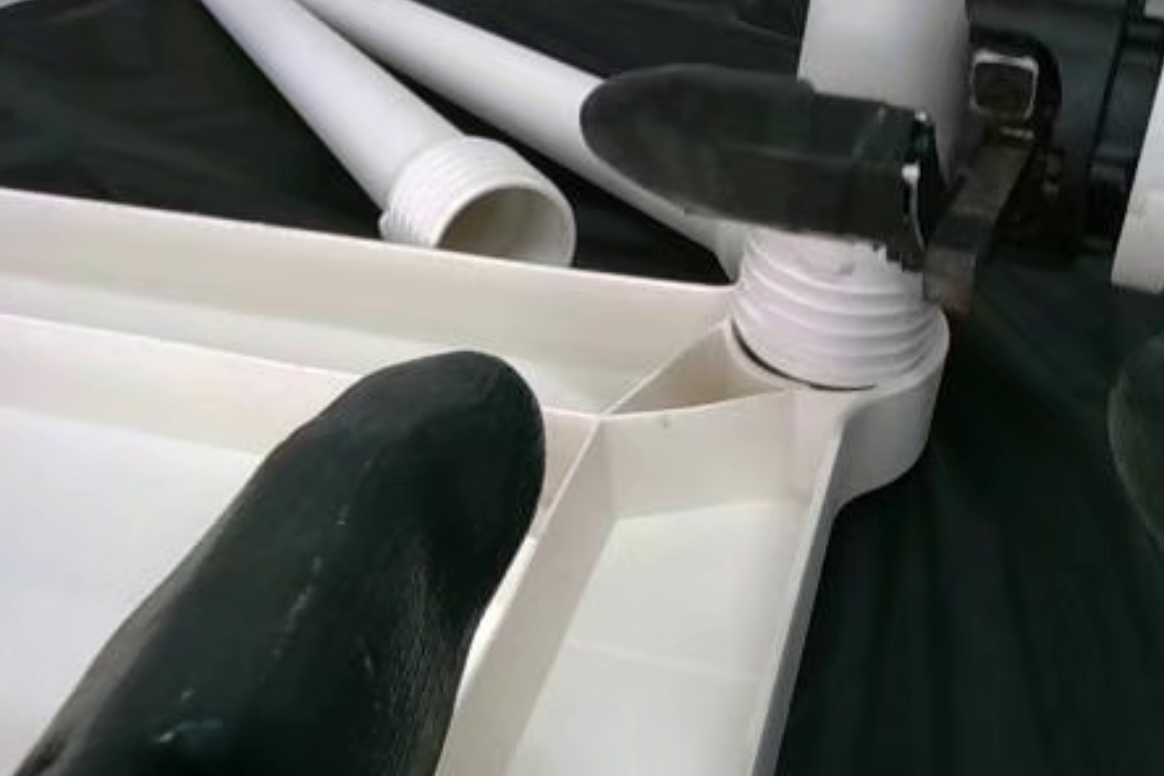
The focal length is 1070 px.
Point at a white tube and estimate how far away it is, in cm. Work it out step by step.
Position in the image: (502, 79)
Endpoints: (487, 121), (529, 51)
Size in the image = √((529 - 487)² + (121 - 51)²) = 82 px
Physical size ≈ 3.3 cm
Distance from the camera = focal length × physical size / size in the image = 1070 × 3.3 / 82 = 43.1 cm
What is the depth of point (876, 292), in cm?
24.3
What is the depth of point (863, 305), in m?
0.244
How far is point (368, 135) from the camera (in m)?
0.354
